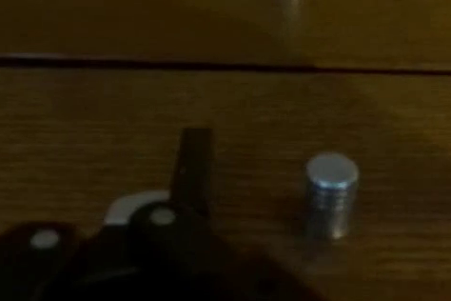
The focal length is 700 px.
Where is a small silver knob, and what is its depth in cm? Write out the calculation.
Location: (331, 197)
Edge pixels: (332, 151), (332, 240)
Size in pixels = 240 - 151 = 89 px
Actual size: about 2.0 cm
Depth = focal length * actual size / size in pixels = 700 * 2.0 / 89 = 15.7 cm
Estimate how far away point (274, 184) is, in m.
0.172
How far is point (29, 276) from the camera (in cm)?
10.2
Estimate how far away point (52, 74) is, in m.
0.210
